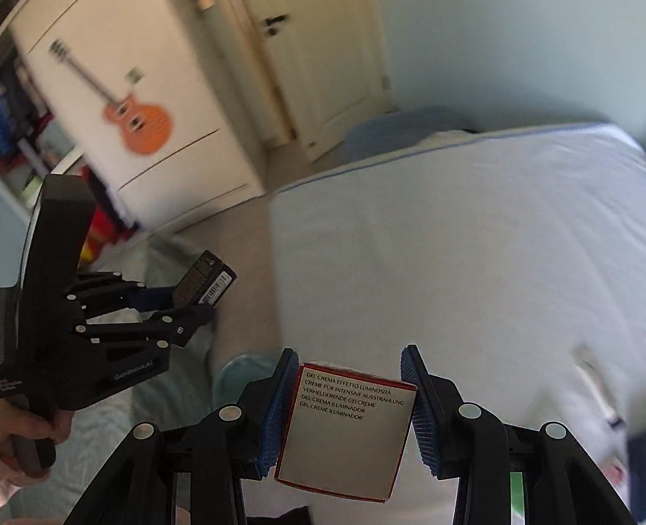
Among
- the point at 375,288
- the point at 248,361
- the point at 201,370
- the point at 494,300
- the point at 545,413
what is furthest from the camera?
the point at 201,370

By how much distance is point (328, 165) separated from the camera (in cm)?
172.3

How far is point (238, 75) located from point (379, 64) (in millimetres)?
916

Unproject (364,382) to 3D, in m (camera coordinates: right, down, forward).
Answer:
(0.013, 0.039, 0.091)

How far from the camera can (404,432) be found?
0.271 feet

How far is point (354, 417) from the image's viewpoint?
8.5cm

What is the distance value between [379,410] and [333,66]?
1870 mm

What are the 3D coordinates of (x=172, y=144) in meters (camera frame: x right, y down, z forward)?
(-0.813, -0.639, 1.372)

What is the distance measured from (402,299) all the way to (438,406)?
19.7 centimetres

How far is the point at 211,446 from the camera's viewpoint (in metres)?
0.060

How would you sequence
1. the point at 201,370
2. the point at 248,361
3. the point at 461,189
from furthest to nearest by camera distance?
1. the point at 201,370
2. the point at 248,361
3. the point at 461,189

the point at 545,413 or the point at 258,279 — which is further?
the point at 258,279

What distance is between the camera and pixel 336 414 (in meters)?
0.086

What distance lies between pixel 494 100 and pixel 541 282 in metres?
0.742

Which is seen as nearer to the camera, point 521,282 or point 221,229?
point 521,282

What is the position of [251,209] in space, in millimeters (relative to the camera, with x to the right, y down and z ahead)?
(-412, -305, 1665)

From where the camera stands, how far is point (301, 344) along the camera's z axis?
27.1cm

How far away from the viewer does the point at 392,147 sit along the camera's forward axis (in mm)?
868

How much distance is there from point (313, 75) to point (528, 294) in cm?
168.9

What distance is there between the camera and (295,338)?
0.276 m

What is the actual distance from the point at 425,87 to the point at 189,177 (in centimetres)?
133.1

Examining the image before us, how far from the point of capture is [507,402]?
0.605 ft

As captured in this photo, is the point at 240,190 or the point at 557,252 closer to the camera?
the point at 557,252
